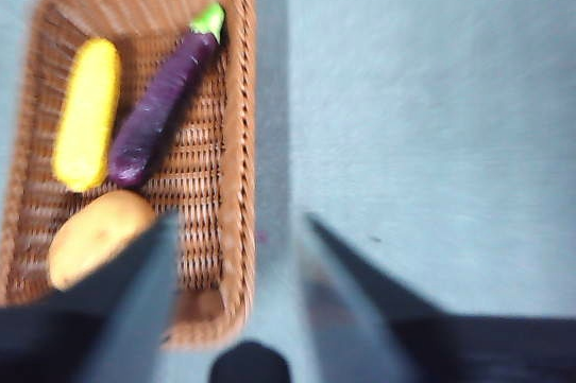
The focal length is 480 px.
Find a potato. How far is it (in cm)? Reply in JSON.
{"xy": [92, 237], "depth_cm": 33.8}
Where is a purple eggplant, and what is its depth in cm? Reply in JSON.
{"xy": [147, 131], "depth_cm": 37.0}
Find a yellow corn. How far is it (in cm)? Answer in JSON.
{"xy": [90, 102], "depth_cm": 38.7}
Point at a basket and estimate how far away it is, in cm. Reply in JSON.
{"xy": [142, 9], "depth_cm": 41.6}
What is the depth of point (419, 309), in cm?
7.4
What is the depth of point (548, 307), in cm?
33.4
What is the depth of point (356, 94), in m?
0.400
